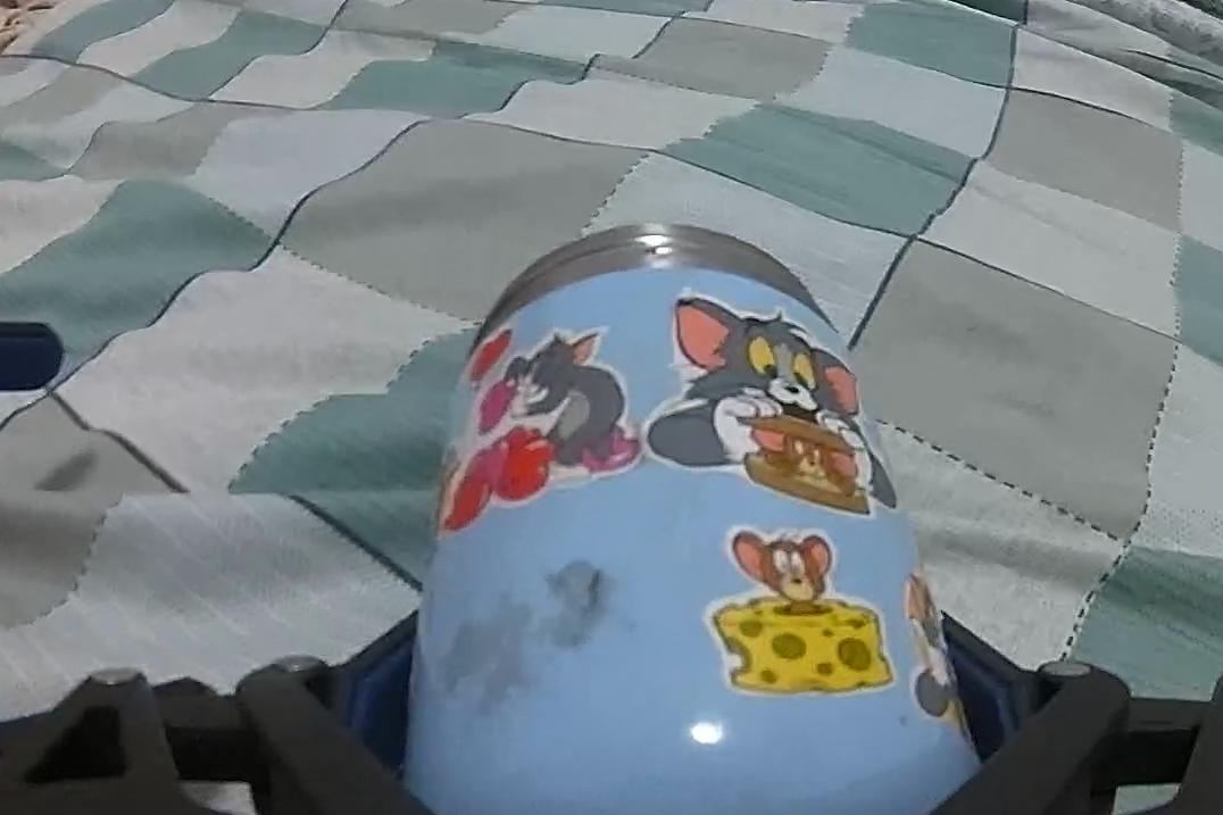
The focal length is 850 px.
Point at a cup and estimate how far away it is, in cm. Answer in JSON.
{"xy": [671, 509], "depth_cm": 9.0}
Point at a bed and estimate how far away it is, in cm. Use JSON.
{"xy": [1081, 235], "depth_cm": 30.5}
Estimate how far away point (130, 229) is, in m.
0.275
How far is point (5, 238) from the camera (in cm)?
27.5
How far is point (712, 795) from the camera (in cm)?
7.3
